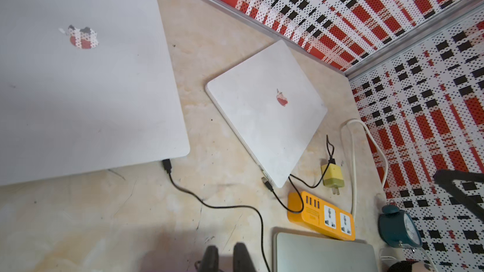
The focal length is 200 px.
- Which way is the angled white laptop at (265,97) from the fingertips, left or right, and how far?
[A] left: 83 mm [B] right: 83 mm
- B
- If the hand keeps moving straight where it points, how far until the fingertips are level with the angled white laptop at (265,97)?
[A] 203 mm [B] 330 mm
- B
